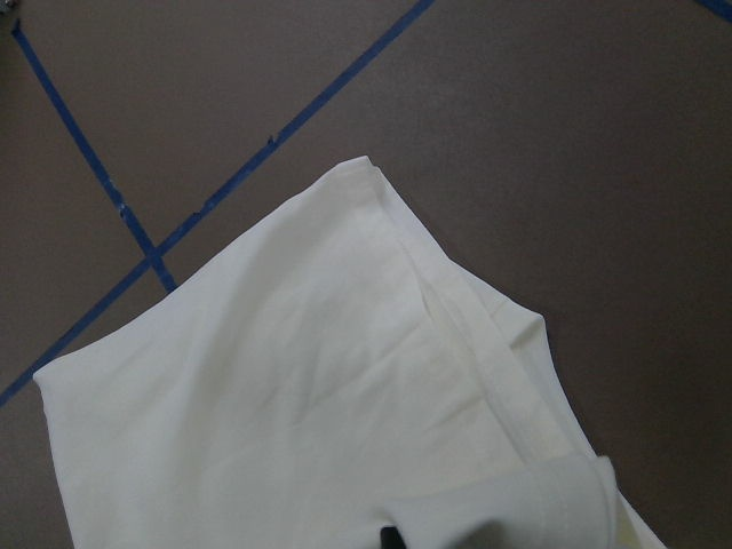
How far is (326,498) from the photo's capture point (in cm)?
31.6

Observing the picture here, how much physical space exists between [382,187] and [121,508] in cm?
28.4

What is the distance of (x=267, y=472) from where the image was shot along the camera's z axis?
0.332 m

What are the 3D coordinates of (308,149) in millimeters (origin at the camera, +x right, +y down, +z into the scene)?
(-44, -92, 394)

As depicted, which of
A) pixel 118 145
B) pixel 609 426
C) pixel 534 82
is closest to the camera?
pixel 609 426

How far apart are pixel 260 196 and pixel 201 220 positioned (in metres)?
0.052

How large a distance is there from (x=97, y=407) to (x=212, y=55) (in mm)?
300

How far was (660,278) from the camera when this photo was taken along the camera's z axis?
11.48 inches

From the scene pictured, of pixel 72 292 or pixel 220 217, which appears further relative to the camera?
pixel 72 292

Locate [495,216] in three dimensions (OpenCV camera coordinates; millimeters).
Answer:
(81, -35, 333)

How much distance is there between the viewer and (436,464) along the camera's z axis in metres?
0.301

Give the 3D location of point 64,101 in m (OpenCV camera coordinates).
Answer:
(-0.288, -0.163, 0.501)

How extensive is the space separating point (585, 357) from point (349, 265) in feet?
0.505

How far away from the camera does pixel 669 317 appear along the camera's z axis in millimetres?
285

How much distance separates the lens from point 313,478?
1.053 ft

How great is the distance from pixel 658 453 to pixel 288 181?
288 mm

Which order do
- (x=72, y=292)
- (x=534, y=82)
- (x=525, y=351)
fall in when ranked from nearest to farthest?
(x=525, y=351)
(x=534, y=82)
(x=72, y=292)

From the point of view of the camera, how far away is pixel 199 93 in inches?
17.56

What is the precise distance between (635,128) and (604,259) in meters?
0.084

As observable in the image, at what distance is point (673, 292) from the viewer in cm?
28.8

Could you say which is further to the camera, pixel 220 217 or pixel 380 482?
pixel 220 217

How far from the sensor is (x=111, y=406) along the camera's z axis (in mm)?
385
